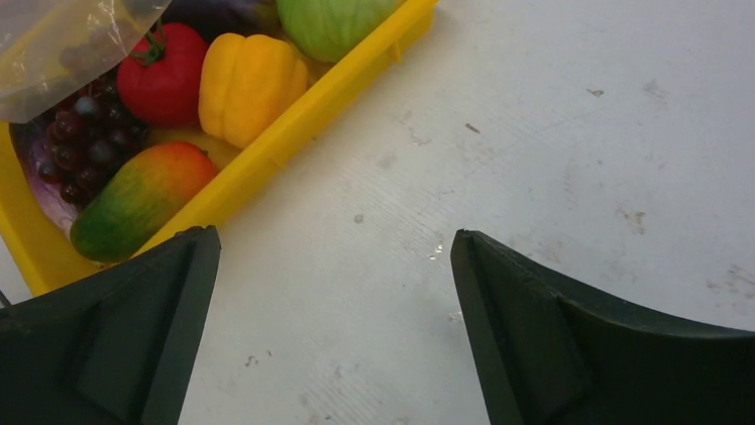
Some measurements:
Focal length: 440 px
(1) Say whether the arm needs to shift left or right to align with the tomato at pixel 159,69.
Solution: left
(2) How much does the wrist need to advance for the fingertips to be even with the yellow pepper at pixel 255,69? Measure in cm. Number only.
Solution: 17.3
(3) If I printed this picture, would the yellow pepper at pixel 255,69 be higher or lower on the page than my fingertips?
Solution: Higher
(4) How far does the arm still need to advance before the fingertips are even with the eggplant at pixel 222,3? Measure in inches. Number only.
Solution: 9.9
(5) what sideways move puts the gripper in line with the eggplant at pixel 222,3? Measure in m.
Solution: 0.092 left
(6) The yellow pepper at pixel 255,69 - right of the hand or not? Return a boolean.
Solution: False
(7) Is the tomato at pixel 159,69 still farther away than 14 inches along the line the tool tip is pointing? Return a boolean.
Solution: False
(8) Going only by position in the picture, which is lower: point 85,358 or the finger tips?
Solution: Point 85,358
